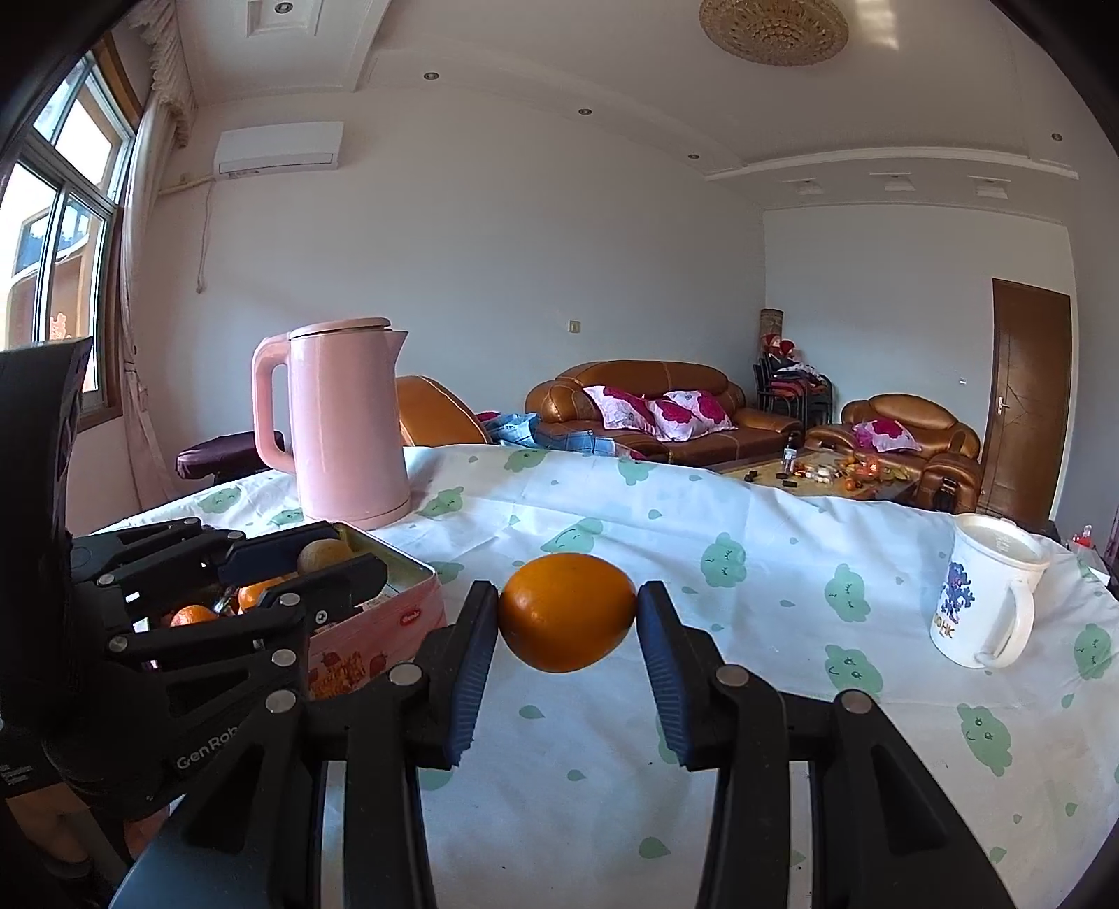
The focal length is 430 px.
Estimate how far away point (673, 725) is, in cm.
7.4
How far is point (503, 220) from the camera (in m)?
2.458
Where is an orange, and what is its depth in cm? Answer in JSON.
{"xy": [568, 623], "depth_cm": 10.8}
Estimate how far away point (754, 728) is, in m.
0.061
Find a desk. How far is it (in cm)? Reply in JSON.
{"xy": [606, 746], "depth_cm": 18.8}
